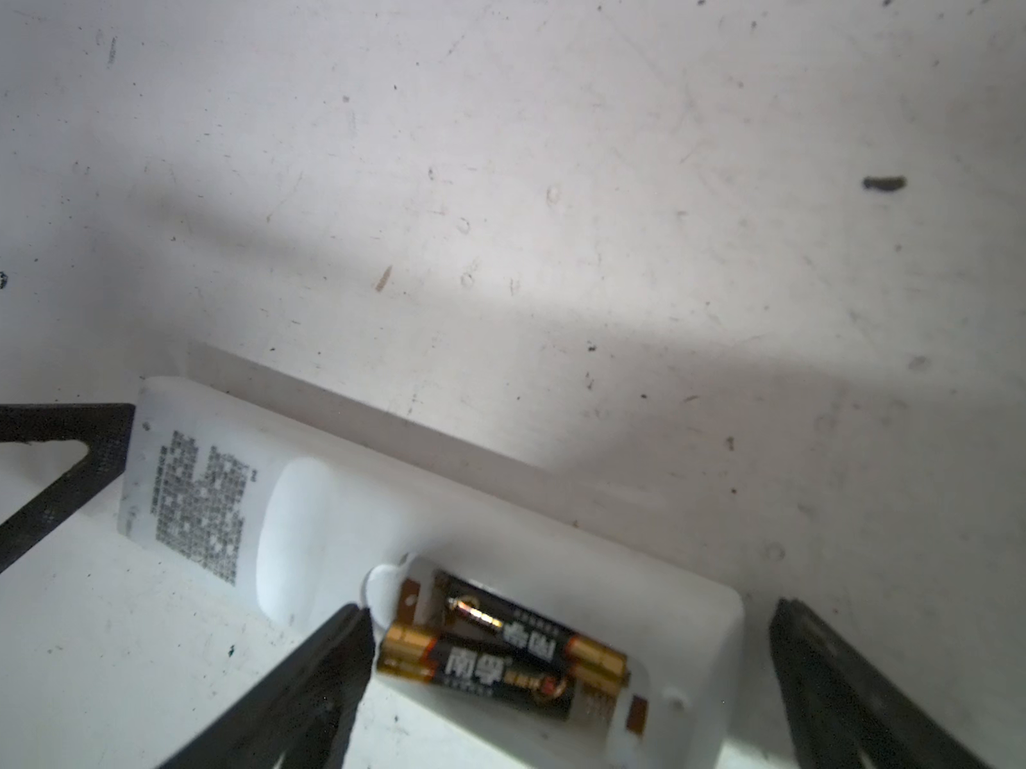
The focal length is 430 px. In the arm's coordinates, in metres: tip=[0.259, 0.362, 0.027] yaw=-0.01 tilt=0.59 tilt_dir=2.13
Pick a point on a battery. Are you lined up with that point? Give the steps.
Battery: at (483, 668)
Spot straight below the gripper: (568, 624)
Gap right in the image: about -0.014 m
Gap up in the image: about -0.004 m
Image right, in the arm's axes = (cos(yaw), sin(yaw)) = (cos(-0.01), sin(-0.01)) = (1.000, -0.010)
Image up, in the arm's axes = (-sin(yaw), cos(yaw)) = (0.010, 1.000)
Move = gap right * image right + gap up * image up = -0.014 * (1.000, -0.010) + (-0.004) * (0.010, 1.000) = (-0.014, -0.004) m
New position = tip + move = (0.259, 0.362) + (-0.014, -0.004) = (0.245, 0.358) m
Distance to move = sqrt((-0.014)^2 + (-0.004)^2) = 0.015 m
Lined up (within 0.02 m)? 0.015 < 0.02, so yes
